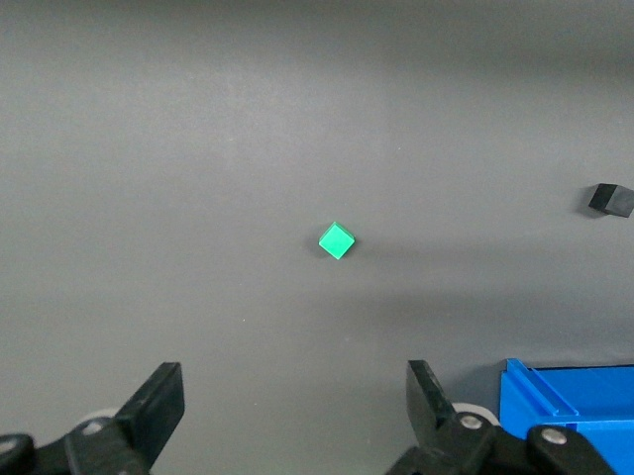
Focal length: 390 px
Prompt: For a two-finger grasp, how wide is the green cube at (338, 240)? No need to be exact. Say it as you would aloud.
Response: Forty-one millimetres

Prompt: What distance separates the green cube at (338, 240) from the camera? No need to be exact. Say it as you would aloud.
Response: Five hundred twenty-seven millimetres

